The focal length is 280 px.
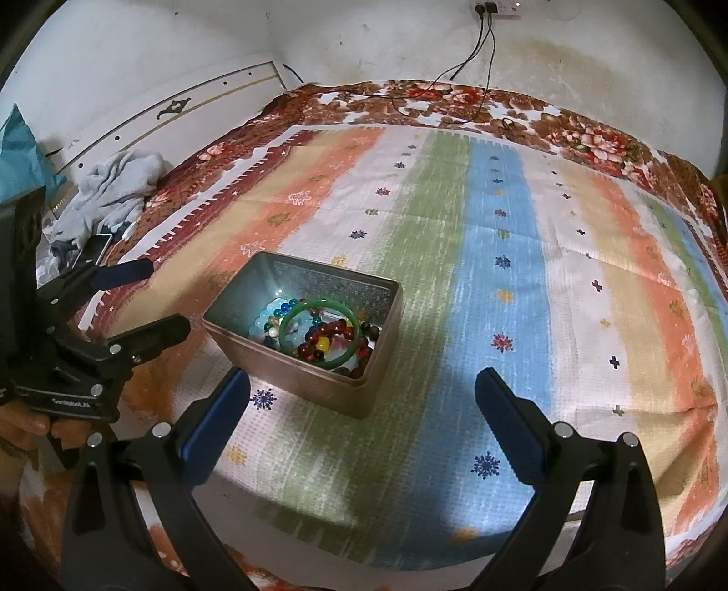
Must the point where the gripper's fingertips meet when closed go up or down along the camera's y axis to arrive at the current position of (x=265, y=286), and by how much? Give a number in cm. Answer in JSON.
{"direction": "up", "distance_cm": 4.4}

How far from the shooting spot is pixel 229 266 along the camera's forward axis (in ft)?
1.10

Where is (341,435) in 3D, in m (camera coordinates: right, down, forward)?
(-0.018, 0.112, 0.200)

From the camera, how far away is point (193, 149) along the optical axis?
28.83 inches

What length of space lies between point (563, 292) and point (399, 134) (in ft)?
1.80

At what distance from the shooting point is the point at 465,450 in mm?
180

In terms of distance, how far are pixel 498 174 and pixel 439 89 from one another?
64.4cm

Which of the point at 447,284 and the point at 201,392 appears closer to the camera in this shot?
the point at 201,392

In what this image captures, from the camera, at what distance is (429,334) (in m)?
0.26

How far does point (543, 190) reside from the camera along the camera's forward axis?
0.42 meters

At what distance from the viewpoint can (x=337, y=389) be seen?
17.4 centimetres

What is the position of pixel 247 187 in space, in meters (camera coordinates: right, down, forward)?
(-0.236, -0.215, 0.503)

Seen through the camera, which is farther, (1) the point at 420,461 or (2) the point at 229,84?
(2) the point at 229,84

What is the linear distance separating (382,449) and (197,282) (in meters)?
0.30

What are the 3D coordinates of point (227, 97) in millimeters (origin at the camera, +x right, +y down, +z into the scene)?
(-536, -770, 794)

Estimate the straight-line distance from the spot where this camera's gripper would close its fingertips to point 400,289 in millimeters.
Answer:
94

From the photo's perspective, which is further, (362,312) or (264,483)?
(362,312)

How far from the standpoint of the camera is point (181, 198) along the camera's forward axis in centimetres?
50.4

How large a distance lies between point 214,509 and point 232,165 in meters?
0.70

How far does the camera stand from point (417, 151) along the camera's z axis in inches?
21.50

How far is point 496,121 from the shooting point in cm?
68.3

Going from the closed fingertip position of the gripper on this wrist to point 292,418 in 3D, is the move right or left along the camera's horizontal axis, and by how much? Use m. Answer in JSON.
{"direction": "left", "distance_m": 0.061}

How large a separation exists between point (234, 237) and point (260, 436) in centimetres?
29.8

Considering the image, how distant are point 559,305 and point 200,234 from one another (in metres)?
0.53

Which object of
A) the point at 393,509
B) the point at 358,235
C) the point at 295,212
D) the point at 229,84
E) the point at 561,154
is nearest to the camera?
the point at 393,509

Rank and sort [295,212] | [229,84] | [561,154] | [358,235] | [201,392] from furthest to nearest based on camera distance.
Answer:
[229,84] → [561,154] → [295,212] → [358,235] → [201,392]

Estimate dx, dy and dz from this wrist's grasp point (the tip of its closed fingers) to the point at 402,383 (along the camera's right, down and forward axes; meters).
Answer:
(0.031, 0.040, 0.098)
